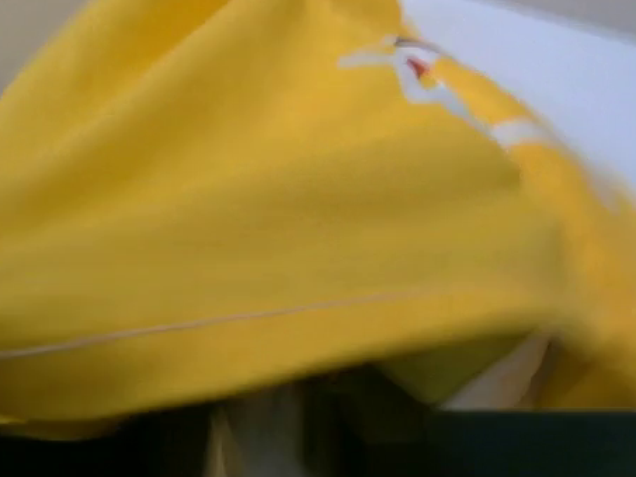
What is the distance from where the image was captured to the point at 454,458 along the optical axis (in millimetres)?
41

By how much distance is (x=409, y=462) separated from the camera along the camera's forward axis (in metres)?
0.044

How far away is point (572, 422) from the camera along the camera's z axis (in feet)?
0.113

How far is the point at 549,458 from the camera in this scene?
0.106ft

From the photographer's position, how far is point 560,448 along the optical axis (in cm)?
3.3
